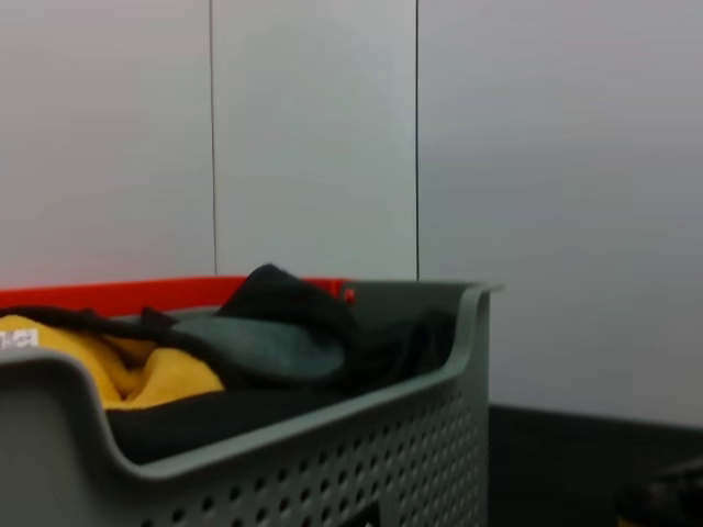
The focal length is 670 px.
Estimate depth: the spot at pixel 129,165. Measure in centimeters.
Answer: ~48 centimeters.
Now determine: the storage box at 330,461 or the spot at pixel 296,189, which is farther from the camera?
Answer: The spot at pixel 296,189.
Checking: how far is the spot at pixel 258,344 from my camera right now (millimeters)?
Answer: ~310 millimeters.
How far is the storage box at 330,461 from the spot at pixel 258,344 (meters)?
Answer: ~0.09 meters.
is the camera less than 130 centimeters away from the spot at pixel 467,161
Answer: Yes.
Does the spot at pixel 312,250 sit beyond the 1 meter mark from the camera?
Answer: No.
